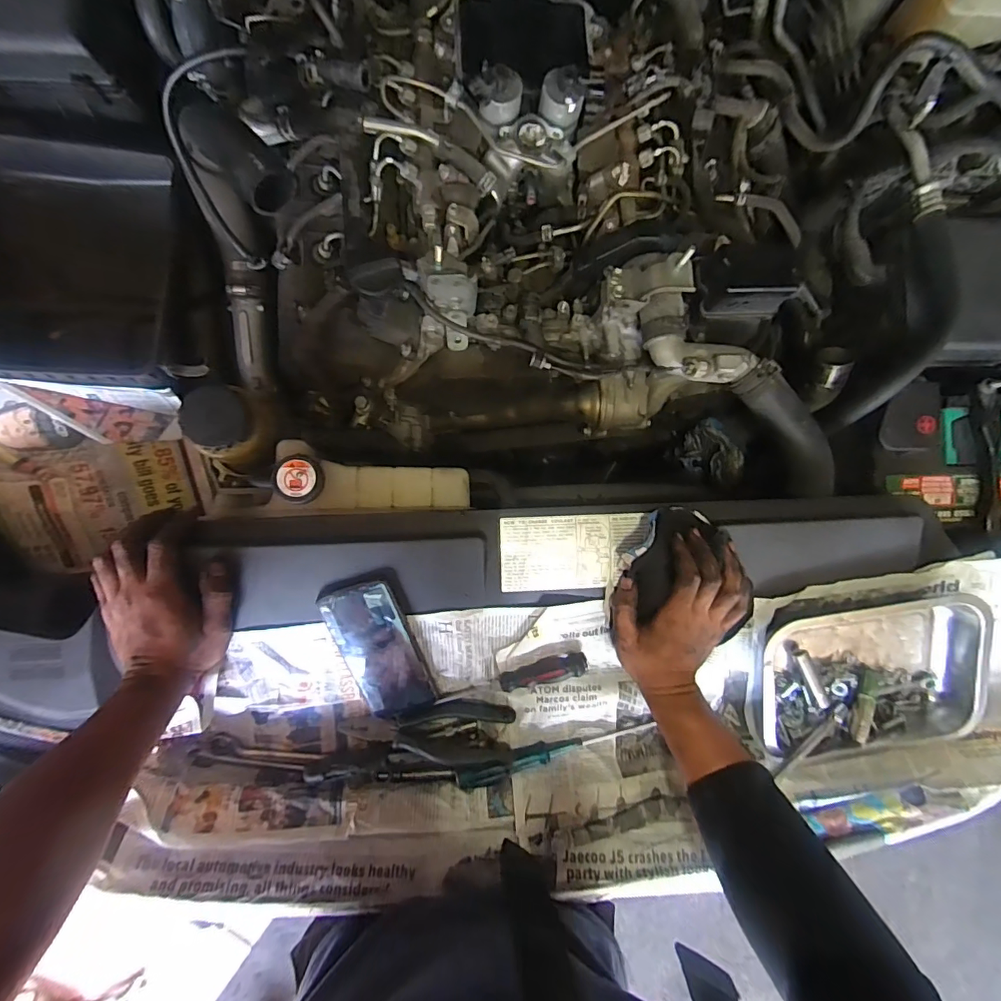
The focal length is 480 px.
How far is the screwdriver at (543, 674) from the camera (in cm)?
53.2
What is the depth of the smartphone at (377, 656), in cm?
50.8
